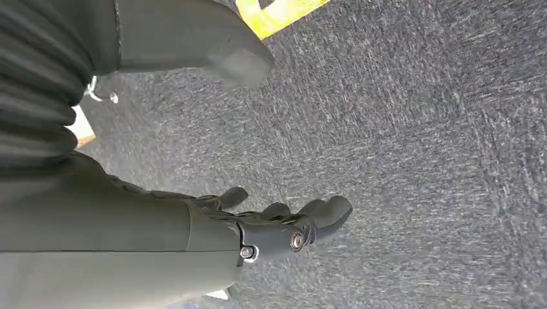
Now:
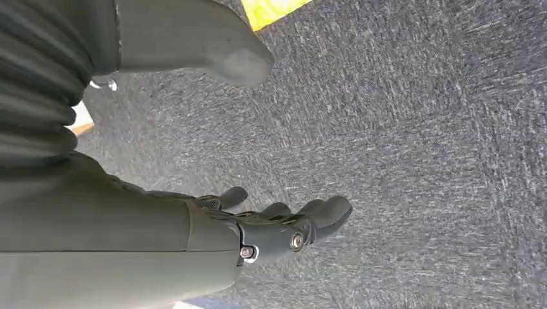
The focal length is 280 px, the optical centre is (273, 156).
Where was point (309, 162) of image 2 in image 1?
[309, 172]
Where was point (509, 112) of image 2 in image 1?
[508, 120]
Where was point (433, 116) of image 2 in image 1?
[432, 124]
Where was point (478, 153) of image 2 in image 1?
[479, 160]
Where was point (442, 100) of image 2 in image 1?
[441, 108]
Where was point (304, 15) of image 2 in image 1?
[302, 27]
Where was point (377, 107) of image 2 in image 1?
[376, 116]
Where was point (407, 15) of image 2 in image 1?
[403, 26]
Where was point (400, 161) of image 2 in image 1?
[401, 170]
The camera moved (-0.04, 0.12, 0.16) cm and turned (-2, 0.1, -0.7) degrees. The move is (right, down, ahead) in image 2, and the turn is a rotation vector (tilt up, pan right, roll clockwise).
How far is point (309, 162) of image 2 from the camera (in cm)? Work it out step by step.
Same point in image 1: (309, 172)
Lens distortion: small
With the camera's turn undone = (309, 172) rotated by (2, -0.1, 0.7) degrees = (308, 163)
Disparity in x = 308 - 309 = -1 px, too small to triangulate
Depth by eye ≈ 80.1 cm
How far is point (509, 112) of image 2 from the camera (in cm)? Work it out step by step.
Same point in image 1: (508, 120)
Lens distortion: small
With the camera's turn undone = (508, 120) rotated by (2, -0.1, 0.7) degrees = (509, 113)
Disparity in y = 113 - 112 = 1 px, too small to triangulate
Depth by eye ≈ 51.2 cm
